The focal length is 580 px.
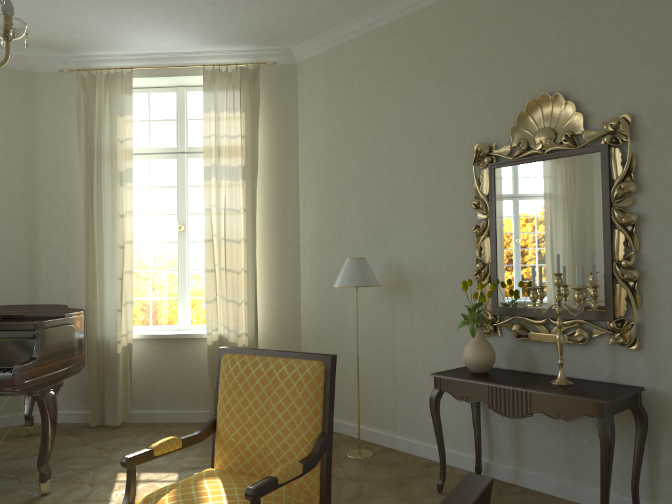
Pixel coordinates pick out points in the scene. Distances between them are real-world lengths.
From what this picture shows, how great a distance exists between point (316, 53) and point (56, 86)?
2.65 meters

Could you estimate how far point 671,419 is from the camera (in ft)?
10.6

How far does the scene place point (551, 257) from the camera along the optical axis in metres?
3.69

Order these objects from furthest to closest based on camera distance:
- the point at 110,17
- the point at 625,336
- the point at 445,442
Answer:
the point at 110,17 → the point at 445,442 → the point at 625,336

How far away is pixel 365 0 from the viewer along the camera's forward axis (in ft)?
15.2

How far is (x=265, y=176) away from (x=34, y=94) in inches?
97.8

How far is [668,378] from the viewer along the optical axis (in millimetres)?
3229

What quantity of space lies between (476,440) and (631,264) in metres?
1.59

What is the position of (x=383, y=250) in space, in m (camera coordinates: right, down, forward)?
(0.40, -0.01, 4.84)

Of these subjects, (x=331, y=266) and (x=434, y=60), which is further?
(x=331, y=266)

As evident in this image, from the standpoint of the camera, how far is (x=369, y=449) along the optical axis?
15.5 ft

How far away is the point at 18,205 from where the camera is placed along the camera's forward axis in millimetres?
5728

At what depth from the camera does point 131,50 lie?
559 centimetres

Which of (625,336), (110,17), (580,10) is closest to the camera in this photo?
(625,336)

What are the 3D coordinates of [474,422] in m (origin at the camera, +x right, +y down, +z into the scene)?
(0.97, 1.19, 4.05)

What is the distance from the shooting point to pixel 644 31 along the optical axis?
3335 millimetres

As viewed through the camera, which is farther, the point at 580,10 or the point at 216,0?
the point at 216,0

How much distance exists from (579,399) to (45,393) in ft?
10.8

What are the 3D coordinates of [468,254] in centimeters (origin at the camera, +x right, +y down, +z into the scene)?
(96, 2, 422)

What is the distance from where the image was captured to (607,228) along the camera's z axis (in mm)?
3426

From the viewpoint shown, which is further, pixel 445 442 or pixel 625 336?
pixel 445 442

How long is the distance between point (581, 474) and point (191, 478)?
242 cm

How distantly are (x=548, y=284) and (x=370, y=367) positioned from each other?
1.80m
